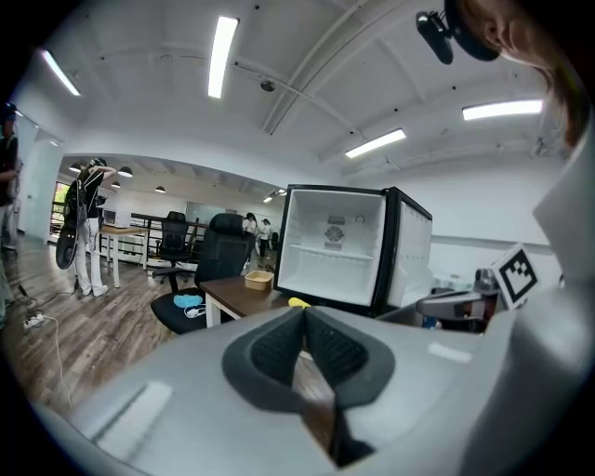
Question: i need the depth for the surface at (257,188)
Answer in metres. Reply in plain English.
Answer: From the lens, the surface at (257,188) is about 4.92 meters away.

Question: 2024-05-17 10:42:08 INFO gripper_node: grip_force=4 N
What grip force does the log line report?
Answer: 4 N

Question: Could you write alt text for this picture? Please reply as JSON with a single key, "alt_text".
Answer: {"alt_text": "Fisheye view past a dark gripper toward an open white-lined box on a table, with office chairs and people in a bright room."}

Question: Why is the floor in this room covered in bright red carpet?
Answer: It isn't; the floor looks like wood planks.

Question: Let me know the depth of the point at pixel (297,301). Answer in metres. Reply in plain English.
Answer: The image puts the point at pixel (297,301) at a depth of 0.49 meters.

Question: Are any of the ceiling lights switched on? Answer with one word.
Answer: Yes

